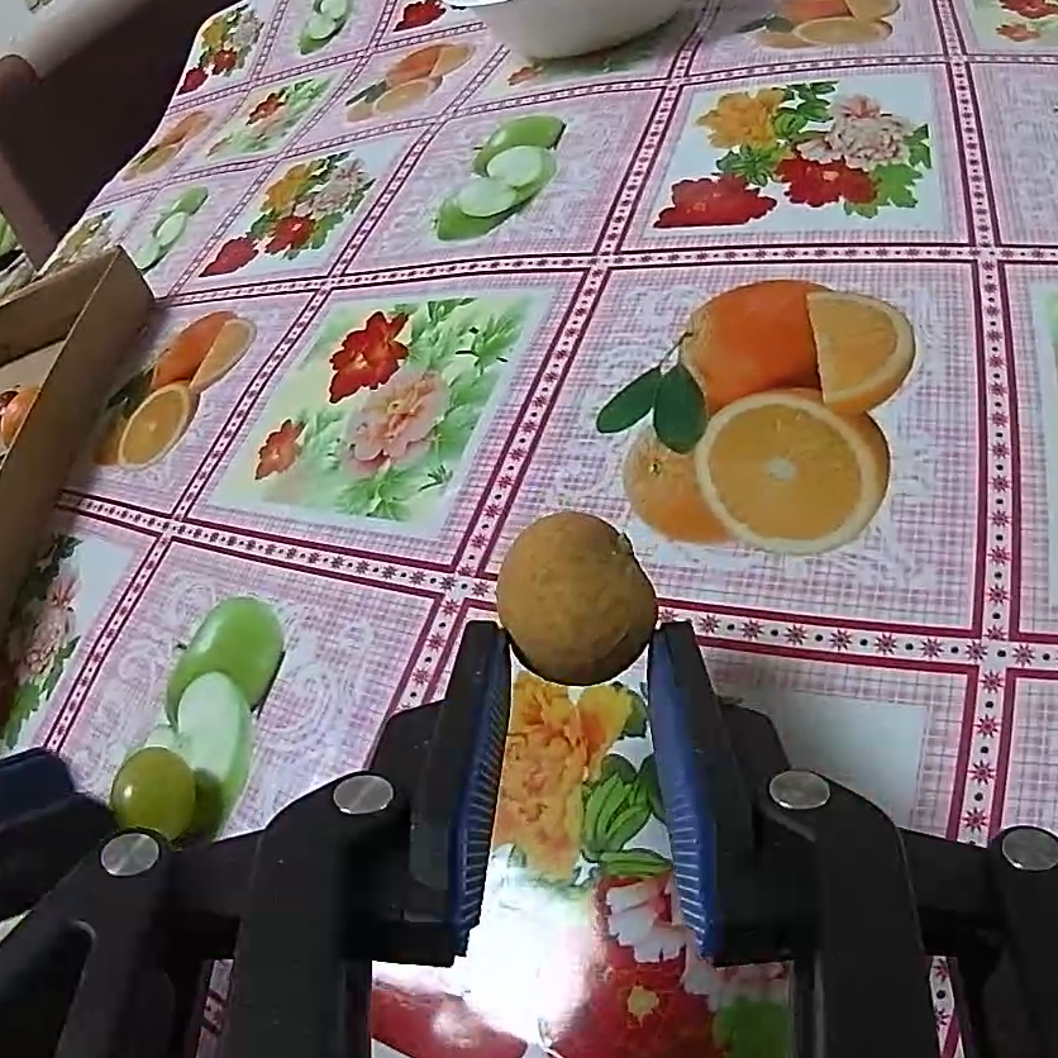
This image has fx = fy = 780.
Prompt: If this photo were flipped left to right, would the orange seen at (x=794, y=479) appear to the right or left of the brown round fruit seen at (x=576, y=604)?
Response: left

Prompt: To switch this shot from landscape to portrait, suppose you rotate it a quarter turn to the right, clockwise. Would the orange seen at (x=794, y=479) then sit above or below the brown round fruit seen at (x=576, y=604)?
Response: below

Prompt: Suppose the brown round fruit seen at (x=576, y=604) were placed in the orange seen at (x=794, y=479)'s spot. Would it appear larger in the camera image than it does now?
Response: no

